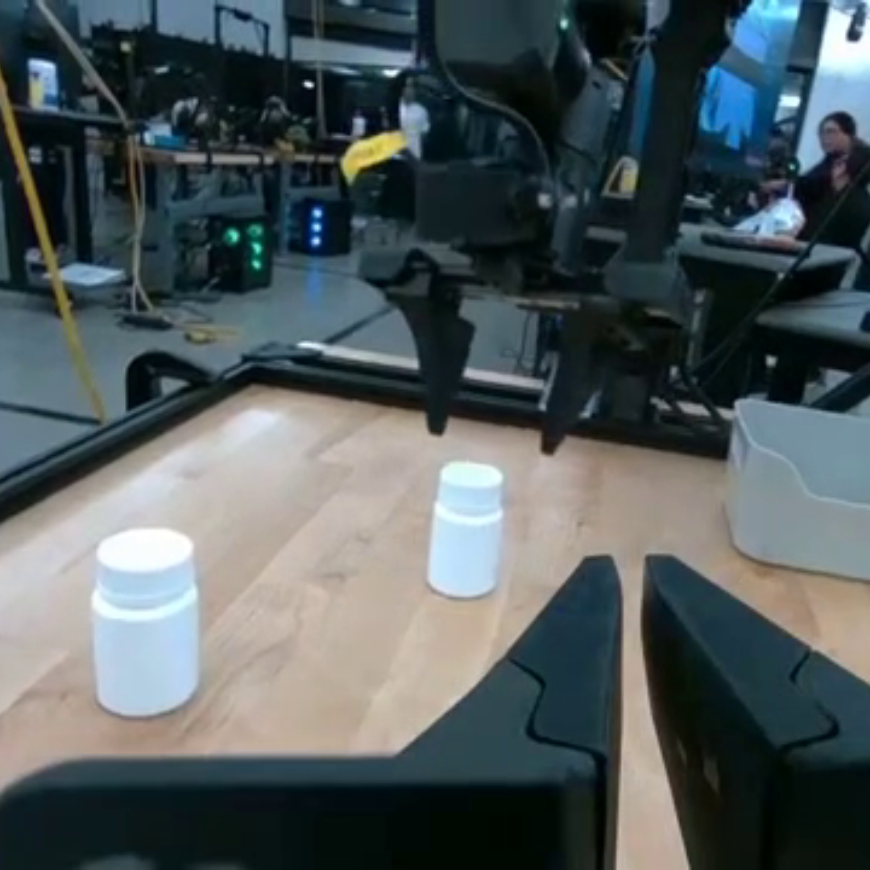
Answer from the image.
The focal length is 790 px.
Operator: Which way in the image would the bottle seen at (146, 571) need to slide to cover the white cap seen at (467, 479), right or left?
Robot: Right.
Operator: If you covered the left half of this photo with your hand, would most of the bottle seen at (146, 571) still be visible?
Robot: No.
